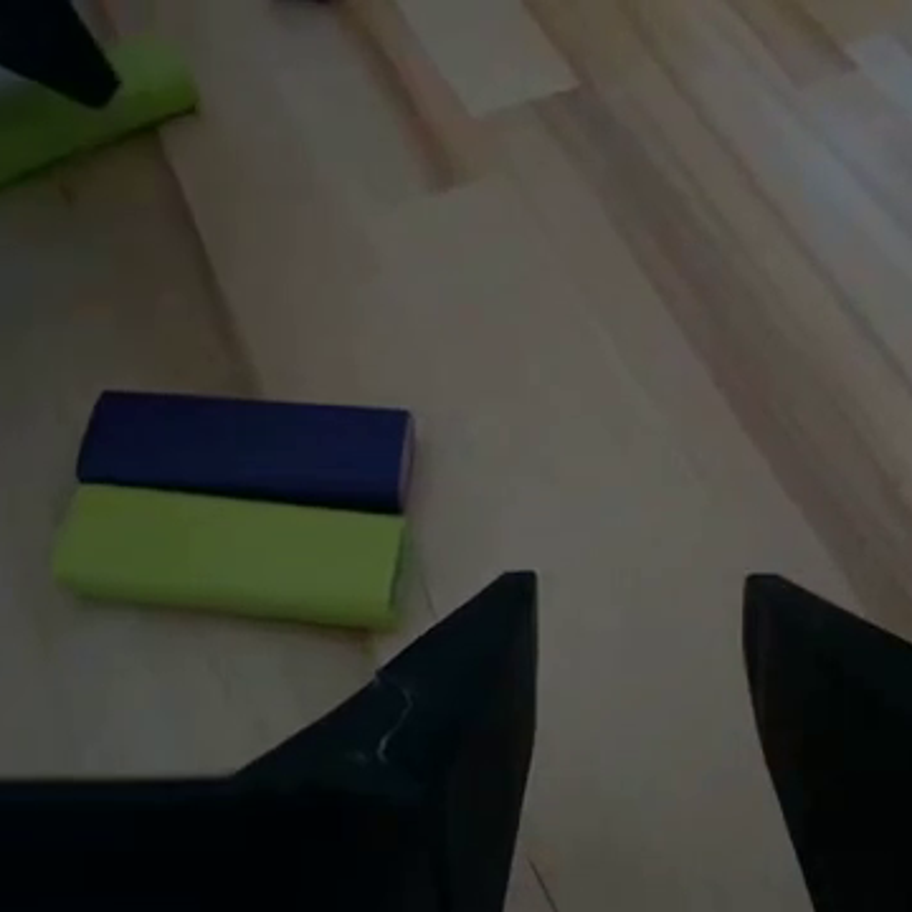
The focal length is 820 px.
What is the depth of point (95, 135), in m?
0.248
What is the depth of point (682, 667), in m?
0.189
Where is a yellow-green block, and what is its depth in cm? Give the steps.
Pixel: (282, 561)
Edges: (58, 537), (396, 574)
Size in the image = sqrt((396 - 58)^2 + (574 - 537)^2) = 340 px
Physical size: about 7.6 cm
Distance = focal length * physical size / size in the image = 820 * 7.6 / 340 = 18.3 cm
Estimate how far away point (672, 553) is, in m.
0.202
